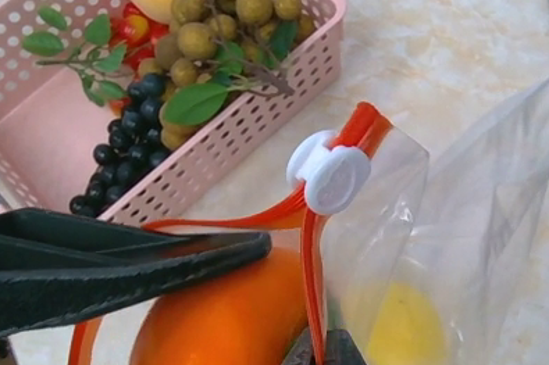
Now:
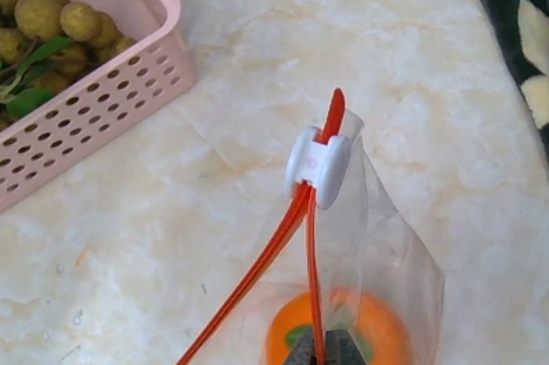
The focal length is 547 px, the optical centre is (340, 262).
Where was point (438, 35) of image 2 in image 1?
[535, 97]
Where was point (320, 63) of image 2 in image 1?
[428, 116]
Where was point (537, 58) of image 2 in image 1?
out of view
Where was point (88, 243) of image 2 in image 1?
hidden
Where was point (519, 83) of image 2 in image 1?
out of view
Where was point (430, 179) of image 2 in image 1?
[523, 223]
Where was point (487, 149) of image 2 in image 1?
out of view
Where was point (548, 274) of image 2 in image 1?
out of view
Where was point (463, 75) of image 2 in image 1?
out of view
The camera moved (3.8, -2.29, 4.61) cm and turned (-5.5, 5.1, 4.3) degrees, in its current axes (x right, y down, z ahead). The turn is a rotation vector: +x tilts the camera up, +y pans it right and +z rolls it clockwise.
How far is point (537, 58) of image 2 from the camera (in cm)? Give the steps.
Match in image 1: out of view, so can't triangulate
Depth by eye: about 38.9 cm
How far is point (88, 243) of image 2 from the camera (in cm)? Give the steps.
Match in image 1: hidden, so can't triangulate
Depth by eye: about 38.8 cm
